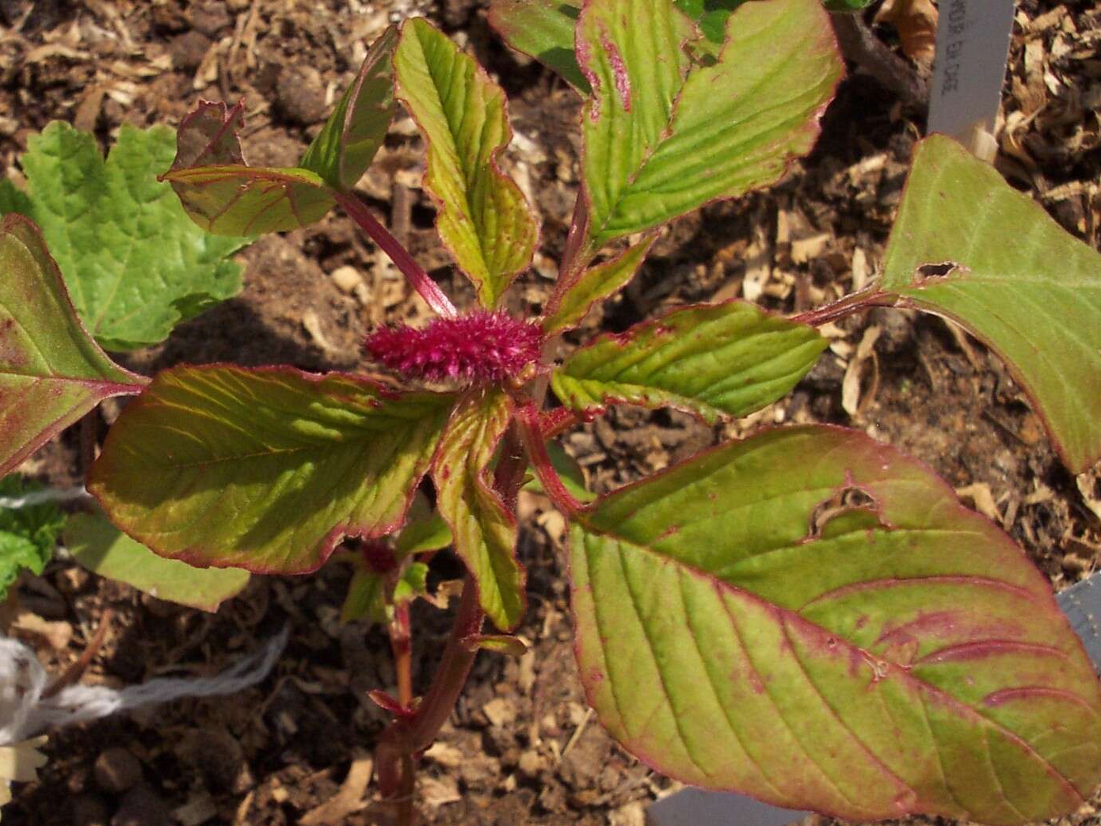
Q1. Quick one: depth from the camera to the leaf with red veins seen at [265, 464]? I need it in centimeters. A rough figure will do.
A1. Somewhere near 28 centimeters.

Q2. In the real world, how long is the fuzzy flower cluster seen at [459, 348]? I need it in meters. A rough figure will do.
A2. Maybe 0.03 meters.

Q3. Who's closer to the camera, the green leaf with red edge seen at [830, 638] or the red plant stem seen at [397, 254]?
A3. The green leaf with red edge, I think.

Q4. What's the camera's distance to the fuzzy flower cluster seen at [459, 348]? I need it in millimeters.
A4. Depth: 263 millimeters.

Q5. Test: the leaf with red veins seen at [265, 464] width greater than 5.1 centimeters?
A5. Nope.

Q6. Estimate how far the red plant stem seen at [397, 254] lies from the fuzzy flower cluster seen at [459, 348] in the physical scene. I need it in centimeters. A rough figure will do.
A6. 5 centimeters or so.

